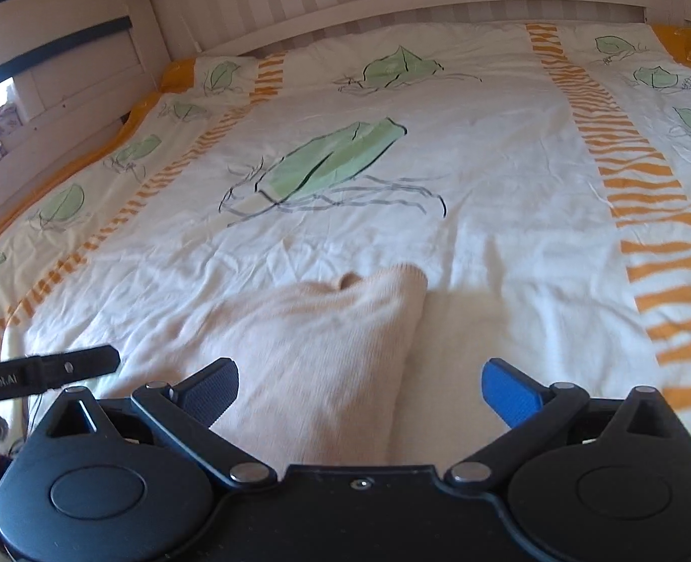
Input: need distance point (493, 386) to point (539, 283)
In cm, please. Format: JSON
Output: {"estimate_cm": 16.5}
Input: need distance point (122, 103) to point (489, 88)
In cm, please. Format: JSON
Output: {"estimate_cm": 118.8}
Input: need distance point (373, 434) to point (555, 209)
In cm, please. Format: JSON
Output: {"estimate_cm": 26.4}
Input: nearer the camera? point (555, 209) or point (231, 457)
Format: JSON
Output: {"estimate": "point (231, 457)"}
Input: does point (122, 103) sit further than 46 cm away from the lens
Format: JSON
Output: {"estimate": true}
